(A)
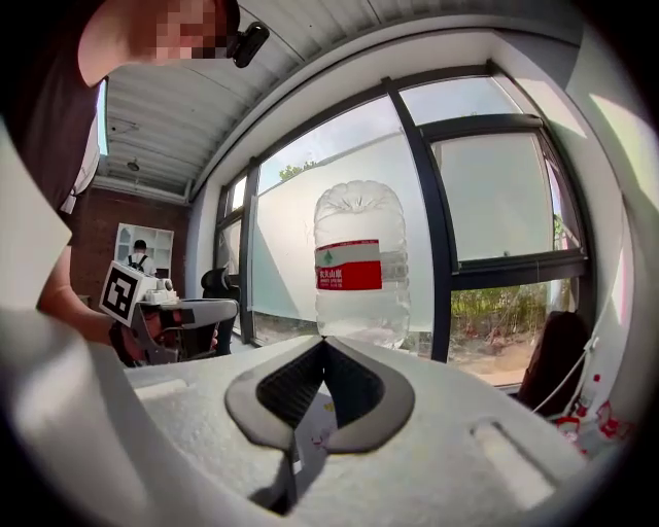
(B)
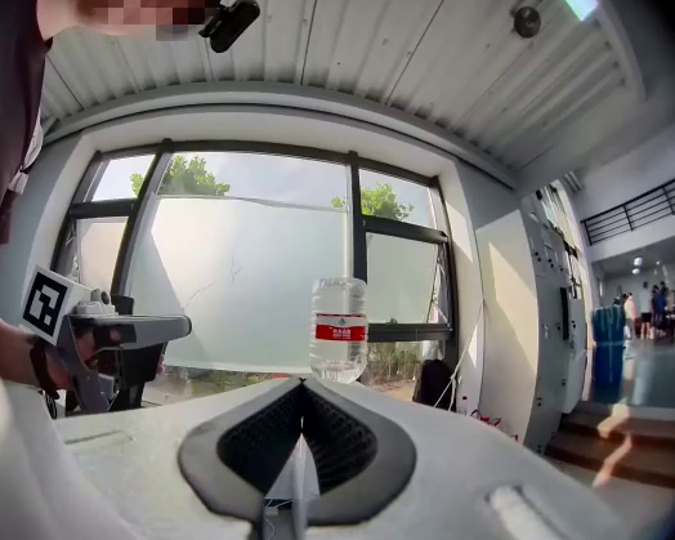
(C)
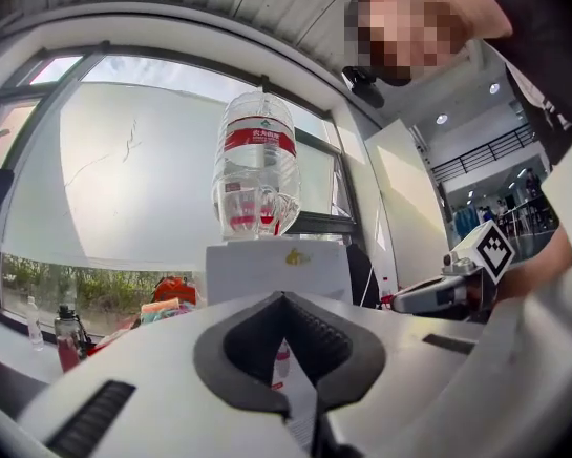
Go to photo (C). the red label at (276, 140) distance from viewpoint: 34.8 cm
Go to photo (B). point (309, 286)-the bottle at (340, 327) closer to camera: The bottle at (340, 327)
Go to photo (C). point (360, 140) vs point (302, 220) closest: Point (302, 220)
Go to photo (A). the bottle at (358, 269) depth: 29.9 cm
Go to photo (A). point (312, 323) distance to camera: 109.3 cm
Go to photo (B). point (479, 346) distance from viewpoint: 126.8 cm
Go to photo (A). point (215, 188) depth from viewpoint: 204.6 cm
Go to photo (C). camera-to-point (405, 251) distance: 105.0 cm
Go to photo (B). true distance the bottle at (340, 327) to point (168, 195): 163.2 cm
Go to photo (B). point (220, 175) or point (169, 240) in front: Point (169, 240)
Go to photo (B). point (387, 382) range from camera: 137.3 cm
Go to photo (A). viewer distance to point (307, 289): 113.5 cm
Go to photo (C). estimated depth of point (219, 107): 94.6 cm
